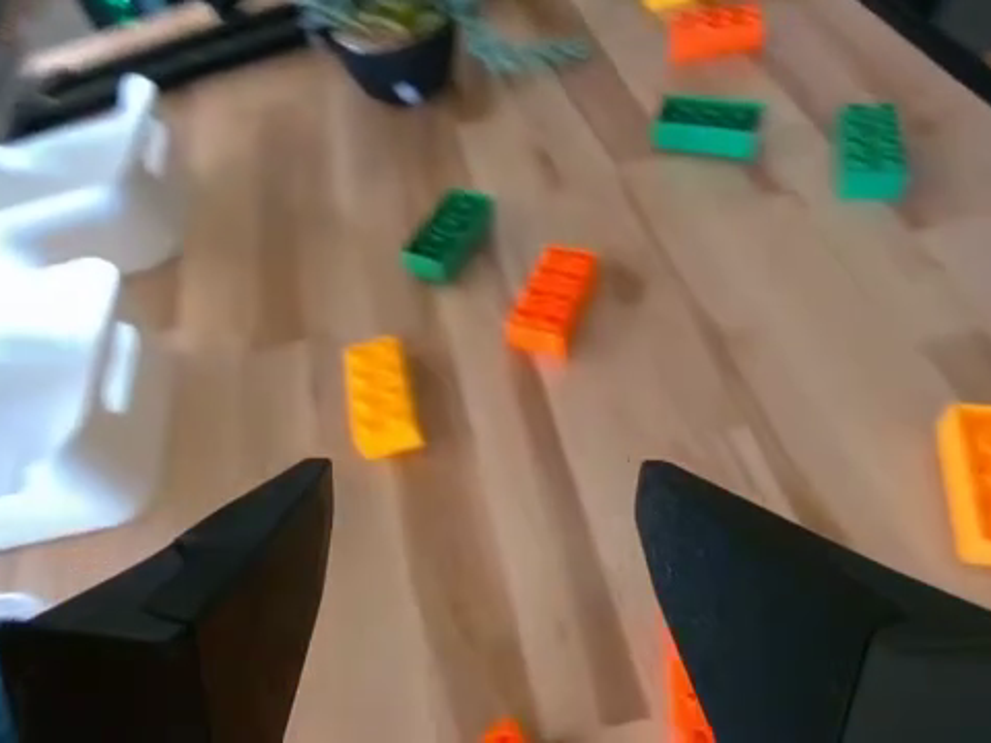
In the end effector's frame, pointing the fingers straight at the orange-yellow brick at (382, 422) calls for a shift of 3.8 centimeters to the left and 8.3 centimeters down.
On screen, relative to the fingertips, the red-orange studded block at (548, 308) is higher.
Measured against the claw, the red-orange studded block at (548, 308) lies right.
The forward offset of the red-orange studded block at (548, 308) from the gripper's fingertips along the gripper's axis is 25.7 centimeters.
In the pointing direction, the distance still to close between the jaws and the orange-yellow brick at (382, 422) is 21.9 centimeters.
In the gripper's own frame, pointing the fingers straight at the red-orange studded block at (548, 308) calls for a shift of 4.9 centimeters to the right and 3.3 centimeters down.
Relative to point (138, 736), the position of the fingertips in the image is higher.
